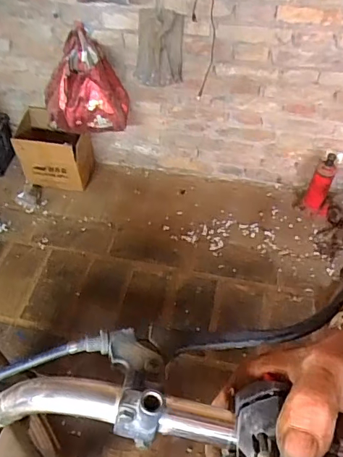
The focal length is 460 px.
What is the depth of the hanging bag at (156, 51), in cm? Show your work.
Opposite edges: (160, 7), (157, 86)
Actual size: about 25.4 cm
Size in the image = sqrt((160 - 157)^2 + (86 - 7)^2) = 79 px
Depth = focal length * actual size / size in the image = 460 * 25.4 / 79 = 147.9 cm
